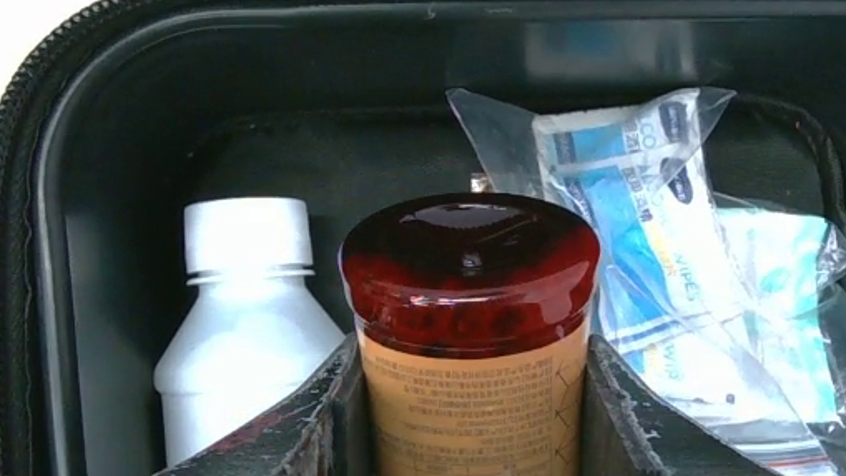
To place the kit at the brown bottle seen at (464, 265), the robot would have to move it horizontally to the right in the image.
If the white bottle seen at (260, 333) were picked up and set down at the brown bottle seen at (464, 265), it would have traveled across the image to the right.
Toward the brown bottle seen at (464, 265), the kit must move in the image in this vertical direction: down.
